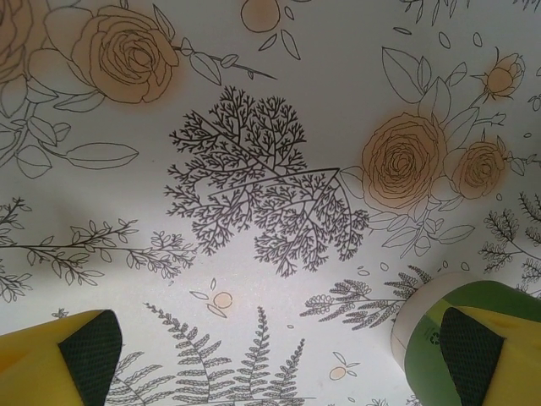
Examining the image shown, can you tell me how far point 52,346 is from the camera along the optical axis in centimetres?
7.0

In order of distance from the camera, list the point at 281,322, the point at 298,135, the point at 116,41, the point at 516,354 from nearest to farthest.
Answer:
the point at 516,354, the point at 116,41, the point at 298,135, the point at 281,322

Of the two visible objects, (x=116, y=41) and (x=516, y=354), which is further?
(x=116, y=41)

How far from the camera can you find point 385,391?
17.2 centimetres

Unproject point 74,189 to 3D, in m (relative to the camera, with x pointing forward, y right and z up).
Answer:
(0.103, -0.063, 0.004)

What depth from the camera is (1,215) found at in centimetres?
9.9

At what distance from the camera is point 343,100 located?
119 millimetres

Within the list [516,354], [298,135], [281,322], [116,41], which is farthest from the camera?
[281,322]

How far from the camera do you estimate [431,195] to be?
0.470 ft

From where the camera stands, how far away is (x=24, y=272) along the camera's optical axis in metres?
0.106

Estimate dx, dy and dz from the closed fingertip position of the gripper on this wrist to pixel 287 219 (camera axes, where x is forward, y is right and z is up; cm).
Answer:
(3.3, 0.4, 2.8)

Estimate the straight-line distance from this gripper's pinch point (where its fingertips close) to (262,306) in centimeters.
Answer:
4.3

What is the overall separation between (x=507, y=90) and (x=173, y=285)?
15.8cm

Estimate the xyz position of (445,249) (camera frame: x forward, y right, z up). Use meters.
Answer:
(0.155, 0.081, -0.022)

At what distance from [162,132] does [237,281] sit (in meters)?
0.062

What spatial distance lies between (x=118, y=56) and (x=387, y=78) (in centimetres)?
9.1

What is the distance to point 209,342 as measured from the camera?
0.436 feet

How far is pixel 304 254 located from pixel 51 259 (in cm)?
8.9

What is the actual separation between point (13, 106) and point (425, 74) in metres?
0.138

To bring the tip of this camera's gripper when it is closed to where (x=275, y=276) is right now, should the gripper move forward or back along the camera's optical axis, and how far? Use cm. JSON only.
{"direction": "forward", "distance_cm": 3.9}

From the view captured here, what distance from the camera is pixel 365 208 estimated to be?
13.5 centimetres

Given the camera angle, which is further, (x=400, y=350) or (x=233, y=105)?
(x=400, y=350)

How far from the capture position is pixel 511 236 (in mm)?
165

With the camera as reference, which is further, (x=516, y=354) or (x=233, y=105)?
(x=233, y=105)

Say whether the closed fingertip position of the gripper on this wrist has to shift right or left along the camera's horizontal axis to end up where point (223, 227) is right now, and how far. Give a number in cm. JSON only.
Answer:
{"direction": "left", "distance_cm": 2.0}

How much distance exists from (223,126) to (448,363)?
0.098m

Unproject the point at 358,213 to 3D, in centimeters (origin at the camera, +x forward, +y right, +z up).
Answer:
(13.5, 3.5, -0.4)
